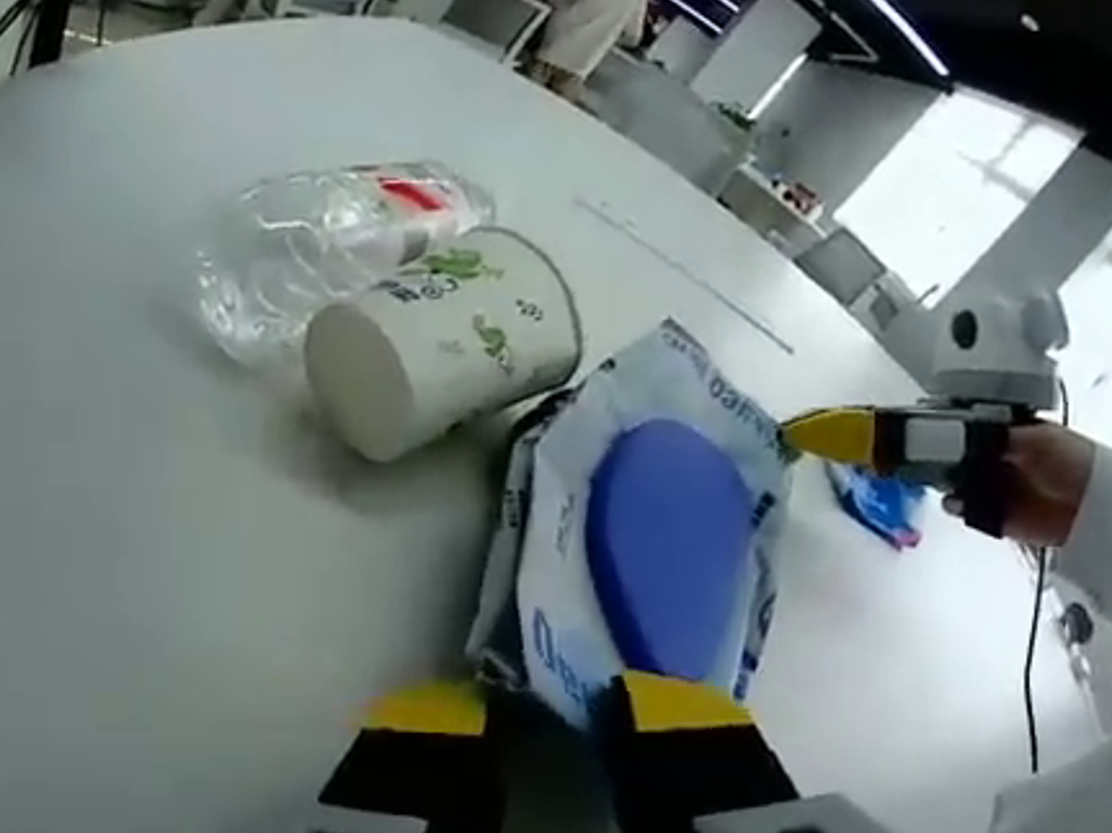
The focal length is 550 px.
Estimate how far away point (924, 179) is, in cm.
307.2
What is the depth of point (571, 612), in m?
0.134
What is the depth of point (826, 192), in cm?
413.5
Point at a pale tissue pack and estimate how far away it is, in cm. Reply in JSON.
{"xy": [548, 483], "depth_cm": 15.2}
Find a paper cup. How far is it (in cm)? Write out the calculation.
Location: (468, 333)
Endpoints: (403, 267), (477, 415)
Apparent size = √((477 − 403)² + (415 − 267)²) = 165 px
True size ≈ 5.3 cm
Depth = focal length × true size / apparent size = 550 × 5.3 / 165 = 17.7 cm
